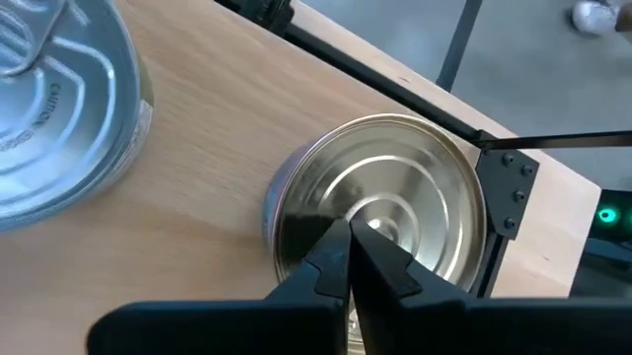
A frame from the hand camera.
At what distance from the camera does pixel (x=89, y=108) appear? about 10.9 centimetres
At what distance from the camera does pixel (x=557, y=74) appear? about 135.3 centimetres
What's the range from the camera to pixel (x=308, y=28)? about 15.6 centimetres
